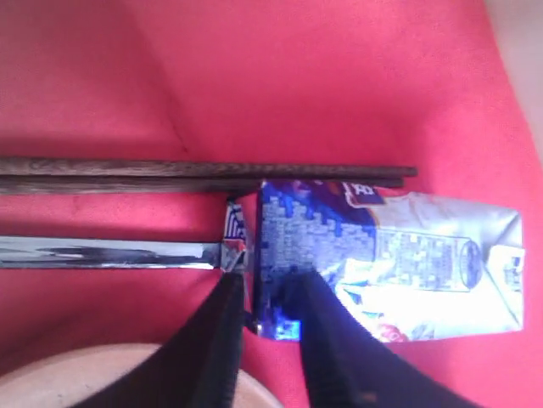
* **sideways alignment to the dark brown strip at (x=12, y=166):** Left 8.5 cm
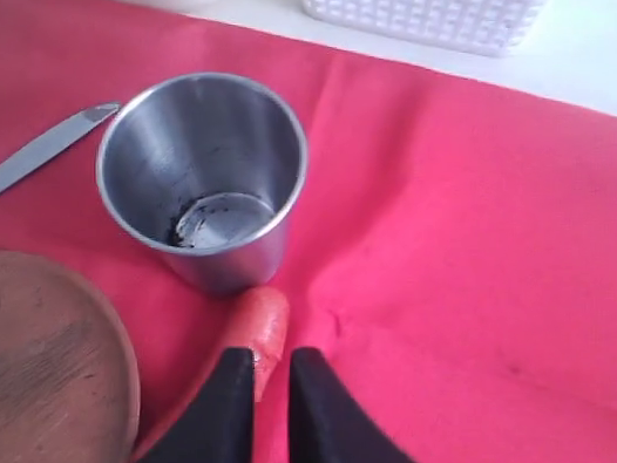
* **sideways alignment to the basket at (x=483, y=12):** Right 10.8 cm
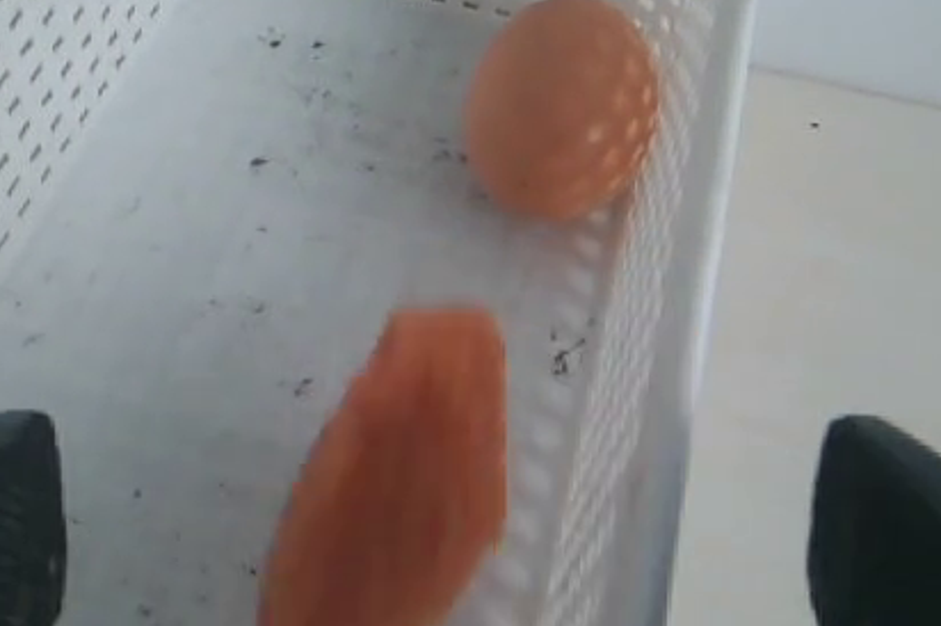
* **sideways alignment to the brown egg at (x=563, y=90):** Right 2.7 cm
